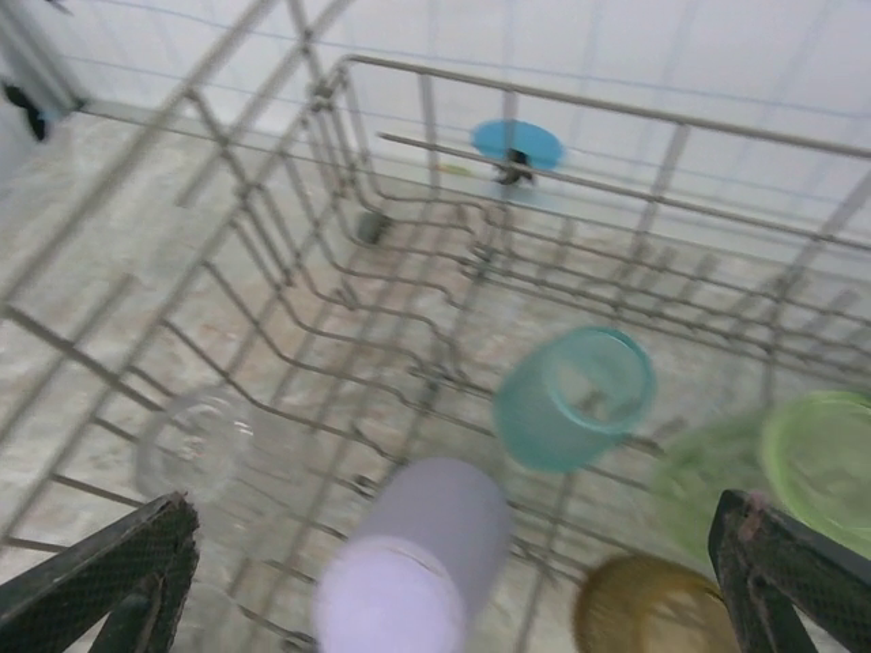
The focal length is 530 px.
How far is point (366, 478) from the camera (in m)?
0.39
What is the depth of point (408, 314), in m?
0.44
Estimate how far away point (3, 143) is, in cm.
61.7
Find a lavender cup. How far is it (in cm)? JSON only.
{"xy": [408, 565], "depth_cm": 20.1}
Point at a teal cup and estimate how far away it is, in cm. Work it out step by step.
Location: (574, 397)
Edge pixels: (539, 346), (607, 447)
Apparent size = sqrt((607 - 539)^2 + (447 - 346)^2) = 122 px
Physical size ≈ 6.0 cm
Depth = focal length * physical size / apparent size = 530 * 6.0 / 122 = 26.1 cm
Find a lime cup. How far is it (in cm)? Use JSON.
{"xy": [824, 456], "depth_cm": 19.9}
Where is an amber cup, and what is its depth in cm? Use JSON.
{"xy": [647, 606], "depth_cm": 22.5}
